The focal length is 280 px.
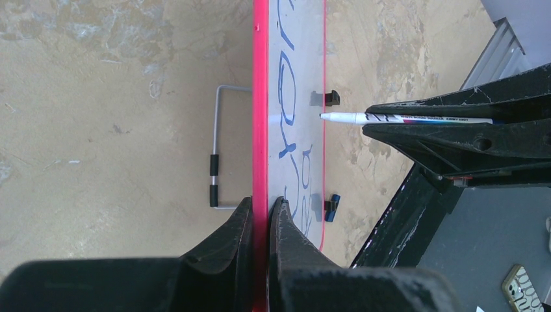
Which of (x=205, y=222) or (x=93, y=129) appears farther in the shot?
(x=205, y=222)

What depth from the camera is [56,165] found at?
0.282m

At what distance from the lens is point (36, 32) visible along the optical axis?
10.85 inches

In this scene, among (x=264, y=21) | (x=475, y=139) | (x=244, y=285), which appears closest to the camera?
(x=244, y=285)

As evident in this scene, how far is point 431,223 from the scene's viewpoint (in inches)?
19.45

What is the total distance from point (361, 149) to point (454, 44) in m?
0.301

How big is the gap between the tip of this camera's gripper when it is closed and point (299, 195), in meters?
0.057

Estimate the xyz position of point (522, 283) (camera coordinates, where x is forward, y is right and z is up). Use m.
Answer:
(0.595, 0.523, -0.268)

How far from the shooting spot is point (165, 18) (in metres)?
0.322

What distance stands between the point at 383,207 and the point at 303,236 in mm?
401

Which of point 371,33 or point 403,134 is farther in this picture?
point 371,33

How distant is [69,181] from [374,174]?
1.332 feet

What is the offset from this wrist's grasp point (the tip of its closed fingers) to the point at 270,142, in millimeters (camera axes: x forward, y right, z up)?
(-23, 4, 32)

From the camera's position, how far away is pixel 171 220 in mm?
327

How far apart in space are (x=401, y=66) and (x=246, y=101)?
0.284 metres

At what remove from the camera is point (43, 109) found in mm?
278

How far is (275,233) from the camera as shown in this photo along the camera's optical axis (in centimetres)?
9.6

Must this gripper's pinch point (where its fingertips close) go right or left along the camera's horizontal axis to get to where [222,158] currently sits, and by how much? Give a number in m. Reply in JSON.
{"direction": "left", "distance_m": 0.064}

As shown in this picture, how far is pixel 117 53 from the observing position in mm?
303

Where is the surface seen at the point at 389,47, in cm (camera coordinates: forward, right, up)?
(46.0, 18.2, 18.5)

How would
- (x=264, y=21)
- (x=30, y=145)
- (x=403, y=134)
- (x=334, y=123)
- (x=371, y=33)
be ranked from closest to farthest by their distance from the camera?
(x=264, y=21) < (x=403, y=134) < (x=30, y=145) < (x=334, y=123) < (x=371, y=33)

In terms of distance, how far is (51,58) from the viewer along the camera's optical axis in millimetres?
280

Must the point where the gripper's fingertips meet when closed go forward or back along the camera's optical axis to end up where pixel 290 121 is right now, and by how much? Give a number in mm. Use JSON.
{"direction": "forward", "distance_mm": 21}

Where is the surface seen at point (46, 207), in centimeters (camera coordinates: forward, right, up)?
(27.9, -23.7, -4.9)

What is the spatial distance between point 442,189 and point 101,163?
1.744 ft

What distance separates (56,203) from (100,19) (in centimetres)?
19.9
